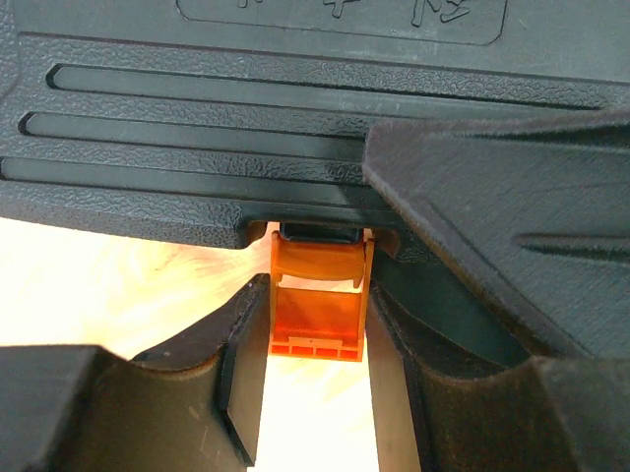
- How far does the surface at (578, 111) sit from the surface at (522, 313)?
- about 6.5 cm
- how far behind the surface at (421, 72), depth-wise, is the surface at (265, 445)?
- about 11.1 cm
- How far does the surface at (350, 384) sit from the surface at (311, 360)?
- about 2.5 cm
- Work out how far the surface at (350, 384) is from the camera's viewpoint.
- about 19.6 cm
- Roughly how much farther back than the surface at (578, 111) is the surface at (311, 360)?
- about 9.5 cm
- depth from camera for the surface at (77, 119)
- about 9.8 cm
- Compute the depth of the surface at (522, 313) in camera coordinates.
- about 6.2 cm
